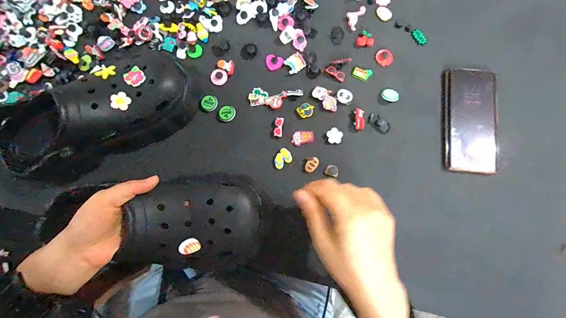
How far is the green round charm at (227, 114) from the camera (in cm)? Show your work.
Endpoints: (217, 113), (236, 113)
Real size ≈ 2.9 cm
Apparent size = 236 - 217 = 19 px
Focal length ≈ 270 px
Distance = focal length × real size / apparent size = 270 × 2.9 / 19 = 41.2 cm
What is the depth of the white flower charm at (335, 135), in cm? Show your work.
Endpoints: (325, 135), (343, 135)
Real size ≈ 2.7 cm
Apparent size = 343 - 325 = 18 px
Distance = focal length × real size / apparent size = 270 × 2.7 / 18 = 40.5 cm
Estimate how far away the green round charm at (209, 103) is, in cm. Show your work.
Endpoints: (199, 103), (218, 103)
Real size ≈ 2.9 cm
Apparent size = 218 - 199 = 19 px
Distance = focal length × real size / apparent size = 270 × 2.9 / 19 = 41.2 cm
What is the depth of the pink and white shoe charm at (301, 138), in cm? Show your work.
Endpoints: (291, 138), (314, 138)
Real size ≈ 3.5 cm
Apparent size = 314 - 291 = 23 px
Distance = focal length × real size / apparent size = 270 × 3.5 / 23 = 41.1 cm
